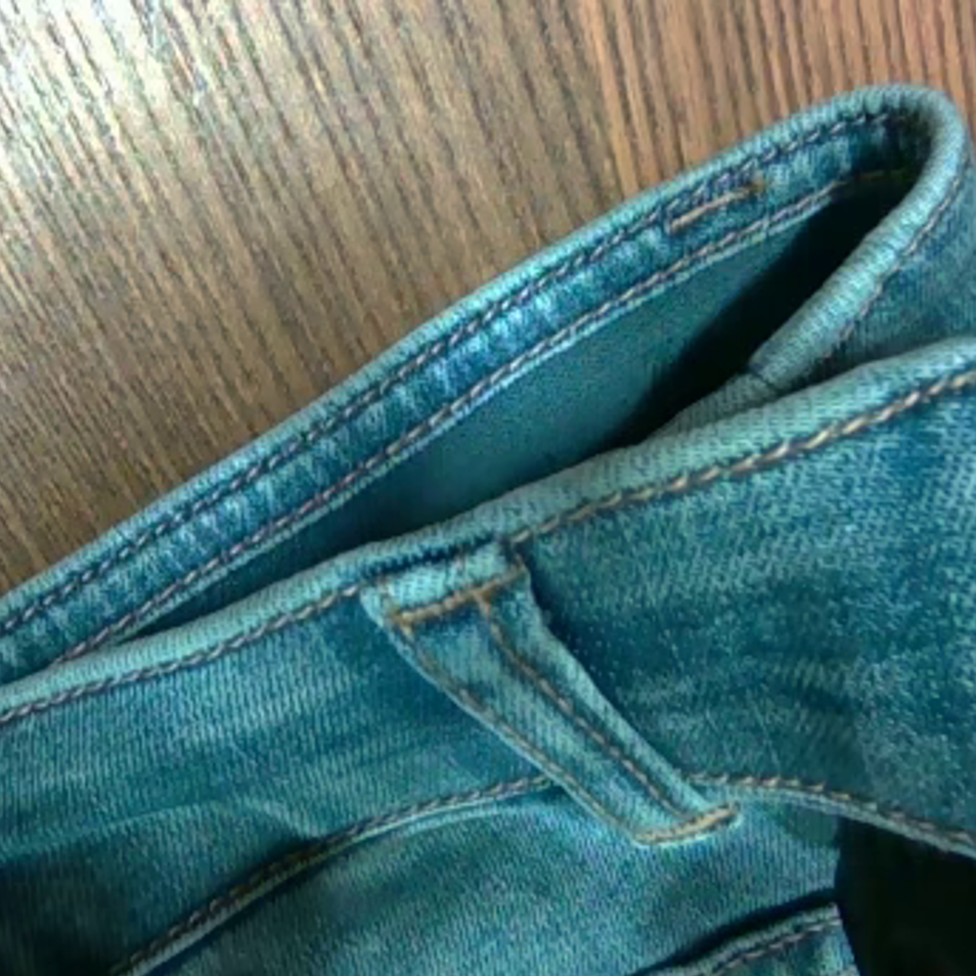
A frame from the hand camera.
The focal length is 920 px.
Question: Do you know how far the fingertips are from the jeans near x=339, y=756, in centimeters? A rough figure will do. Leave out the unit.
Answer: 1

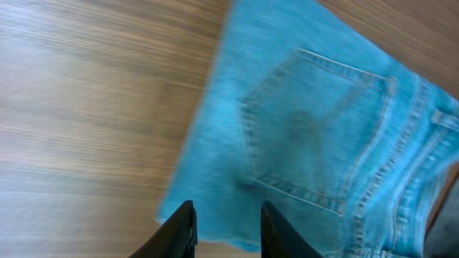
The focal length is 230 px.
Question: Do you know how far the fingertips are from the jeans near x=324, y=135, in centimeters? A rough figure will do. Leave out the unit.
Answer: 21

